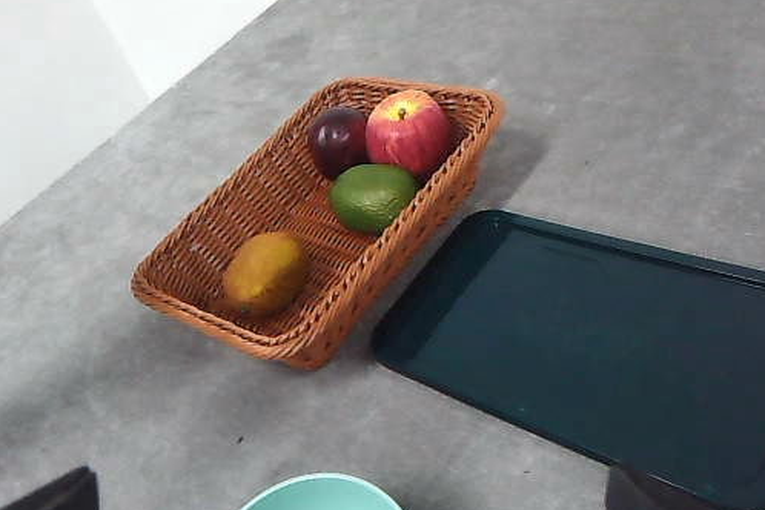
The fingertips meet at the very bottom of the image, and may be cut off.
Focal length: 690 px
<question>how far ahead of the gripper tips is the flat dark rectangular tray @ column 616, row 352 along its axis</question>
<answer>Something like 29.3 centimetres.</answer>
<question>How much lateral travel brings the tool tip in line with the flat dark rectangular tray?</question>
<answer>Looks like 16.5 centimetres right.</answer>
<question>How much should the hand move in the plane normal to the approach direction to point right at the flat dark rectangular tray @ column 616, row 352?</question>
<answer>Move the gripper 16.5 centimetres right and 10.3 centimetres down.</answer>
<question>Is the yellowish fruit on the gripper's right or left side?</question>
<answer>Hmm, left.</answer>
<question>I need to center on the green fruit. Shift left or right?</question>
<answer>For the green fruit, it's right.</answer>
